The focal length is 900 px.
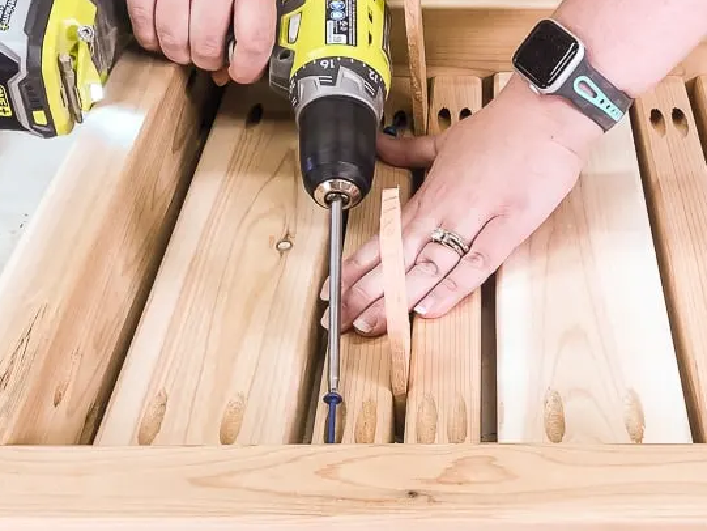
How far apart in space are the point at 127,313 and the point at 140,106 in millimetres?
190

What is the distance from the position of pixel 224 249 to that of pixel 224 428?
18 cm

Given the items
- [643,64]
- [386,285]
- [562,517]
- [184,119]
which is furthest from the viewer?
[184,119]

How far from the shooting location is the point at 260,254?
2.43 feet

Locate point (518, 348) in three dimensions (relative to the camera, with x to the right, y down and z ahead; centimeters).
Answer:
(12, 6, 64)

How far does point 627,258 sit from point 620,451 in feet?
0.84

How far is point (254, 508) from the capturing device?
463 millimetres

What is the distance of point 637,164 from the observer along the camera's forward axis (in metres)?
0.79

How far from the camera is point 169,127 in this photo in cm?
82

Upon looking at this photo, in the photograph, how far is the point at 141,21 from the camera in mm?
821

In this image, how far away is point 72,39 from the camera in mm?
774

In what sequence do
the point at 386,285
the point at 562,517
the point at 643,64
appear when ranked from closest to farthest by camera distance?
the point at 562,517, the point at 386,285, the point at 643,64

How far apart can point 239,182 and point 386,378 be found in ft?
0.85

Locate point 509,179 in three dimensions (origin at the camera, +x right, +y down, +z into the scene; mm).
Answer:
(123, -67, 707)

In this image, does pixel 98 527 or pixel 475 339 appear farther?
pixel 475 339

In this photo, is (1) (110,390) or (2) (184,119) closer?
(1) (110,390)

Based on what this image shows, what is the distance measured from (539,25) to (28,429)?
48 cm

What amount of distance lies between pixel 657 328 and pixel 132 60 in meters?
0.53

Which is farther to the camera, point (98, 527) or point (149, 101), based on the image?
point (149, 101)

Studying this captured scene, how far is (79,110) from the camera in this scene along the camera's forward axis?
2.55 feet

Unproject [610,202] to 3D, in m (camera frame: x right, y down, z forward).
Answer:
(0.22, -0.05, 0.75)

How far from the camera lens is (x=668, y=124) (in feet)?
2.71

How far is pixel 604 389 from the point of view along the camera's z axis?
0.60 meters
